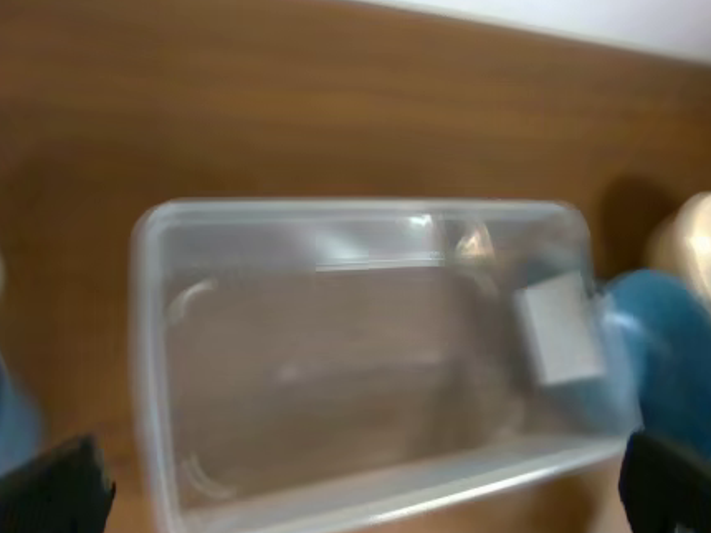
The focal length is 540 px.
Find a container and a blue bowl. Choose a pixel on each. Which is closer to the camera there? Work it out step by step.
Container: pixel (348, 408), depth ≈ 40.0 cm
Blue bowl: pixel (687, 366), depth ≈ 51.1 cm
Compare the depths: 40.0 < 51.1
Answer: container
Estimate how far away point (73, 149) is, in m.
0.384
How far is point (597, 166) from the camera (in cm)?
60.5
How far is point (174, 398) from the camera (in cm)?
35.6
